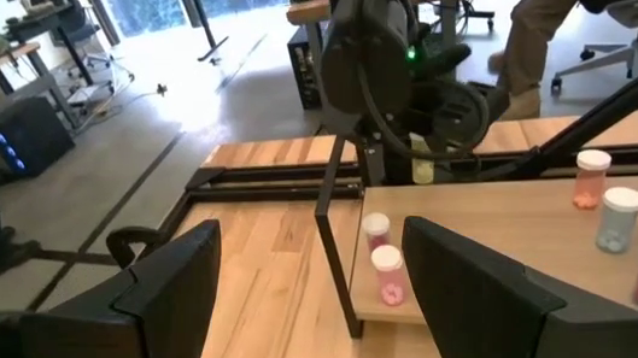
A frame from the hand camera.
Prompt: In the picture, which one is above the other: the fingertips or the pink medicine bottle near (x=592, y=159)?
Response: the pink medicine bottle near (x=592, y=159)

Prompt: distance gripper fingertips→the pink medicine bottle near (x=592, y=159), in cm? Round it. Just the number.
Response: 41

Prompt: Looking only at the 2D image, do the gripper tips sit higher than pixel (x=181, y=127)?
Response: no

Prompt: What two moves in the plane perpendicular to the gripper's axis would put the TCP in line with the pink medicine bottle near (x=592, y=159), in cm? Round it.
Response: right 30, down 7

